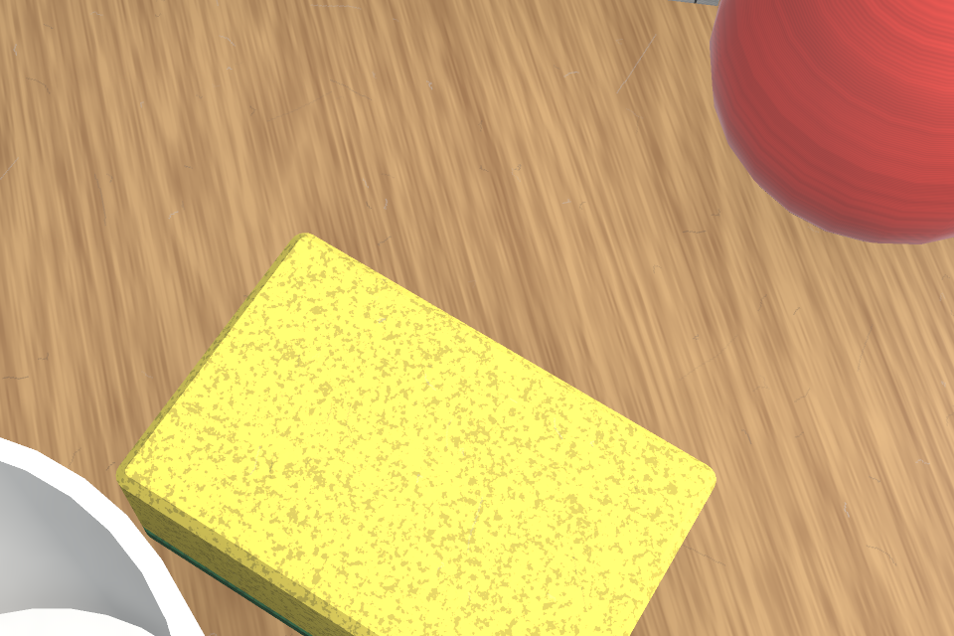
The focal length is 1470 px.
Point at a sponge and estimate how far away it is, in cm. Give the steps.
Position in the image: (404, 471)
Edges: (194, 368), (634, 625)
Apparent size = sqrt((634 - 194)^2 + (625 - 368)^2) = 510 px
Physical size ≈ 9.4 cm
Depth = focal length * physical size / apparent size = 1470 * 9.4 / 510 = 27.1 cm
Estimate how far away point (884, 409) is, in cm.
32.0
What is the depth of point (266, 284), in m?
0.284
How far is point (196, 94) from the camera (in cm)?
34.3
